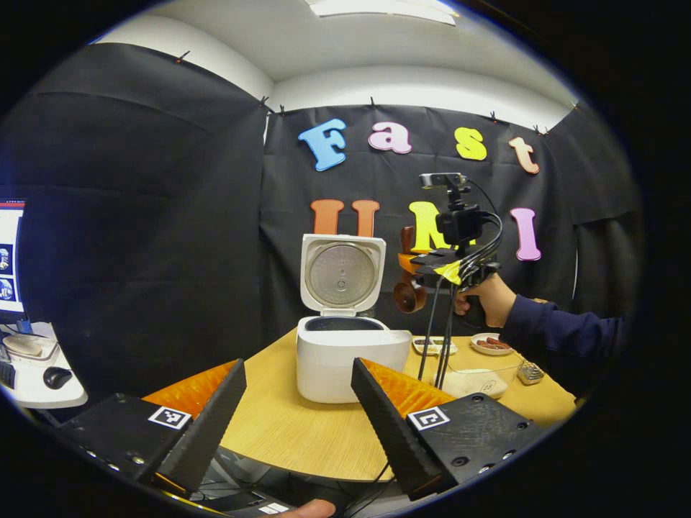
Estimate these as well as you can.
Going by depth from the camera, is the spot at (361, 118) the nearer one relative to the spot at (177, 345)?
No

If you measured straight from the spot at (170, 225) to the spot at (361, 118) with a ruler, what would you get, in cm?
109.6 centimeters

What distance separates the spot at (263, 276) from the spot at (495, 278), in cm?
92.6 centimeters

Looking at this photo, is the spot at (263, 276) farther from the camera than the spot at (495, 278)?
Yes

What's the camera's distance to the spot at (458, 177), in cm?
34.3 centimeters

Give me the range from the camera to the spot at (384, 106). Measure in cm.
101.1 centimeters

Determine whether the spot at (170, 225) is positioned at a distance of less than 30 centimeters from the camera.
No

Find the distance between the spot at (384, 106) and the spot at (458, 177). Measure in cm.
104.6 centimeters

